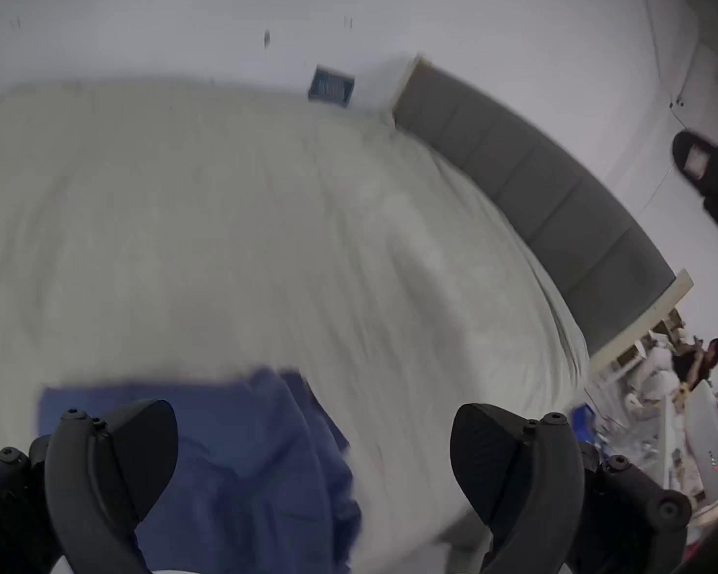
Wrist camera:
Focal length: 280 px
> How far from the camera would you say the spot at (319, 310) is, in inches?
12.3 in
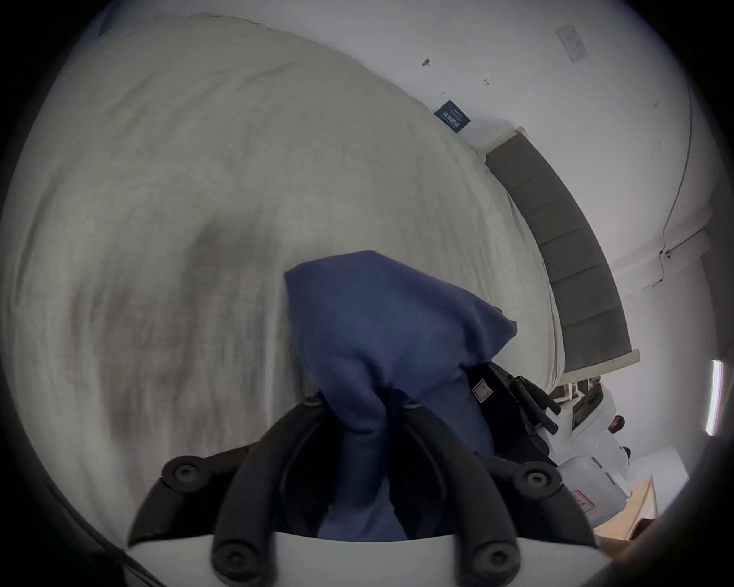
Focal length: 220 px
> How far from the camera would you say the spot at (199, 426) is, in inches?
2.7 in
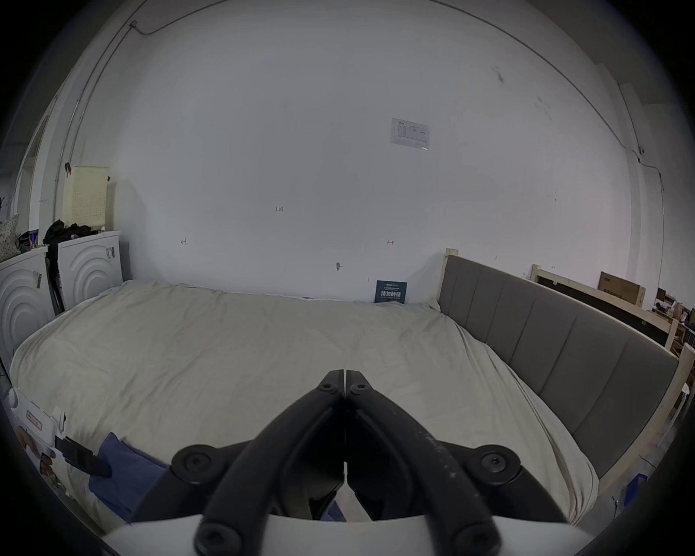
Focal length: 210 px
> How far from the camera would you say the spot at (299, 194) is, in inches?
41.5 in
